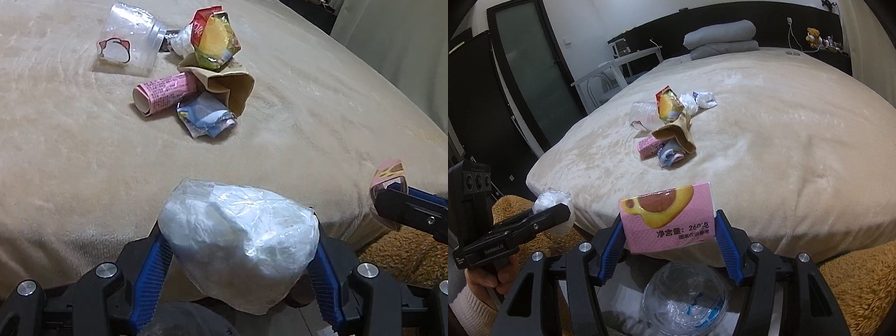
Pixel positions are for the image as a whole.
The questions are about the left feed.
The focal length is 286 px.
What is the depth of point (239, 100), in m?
0.302
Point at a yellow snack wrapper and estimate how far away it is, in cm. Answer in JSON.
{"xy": [215, 39], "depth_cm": 28.4}
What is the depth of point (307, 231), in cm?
8.7
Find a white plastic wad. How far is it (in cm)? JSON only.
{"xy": [242, 249], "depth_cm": 8.2}
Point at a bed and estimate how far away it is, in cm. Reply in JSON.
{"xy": [7, 124], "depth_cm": 18.4}
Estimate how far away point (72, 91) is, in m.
0.251
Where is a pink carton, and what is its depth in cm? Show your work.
Position in the image: (164, 93)
Edges: (162, 78), (170, 107)
Apparent span = √((170 - 162)² + (107 - 78)²) = 30 px
Physical span ≈ 3.1 cm
Distance = focal length · physical span / apparent span = 286 · 3.1 / 30 = 29.6 cm
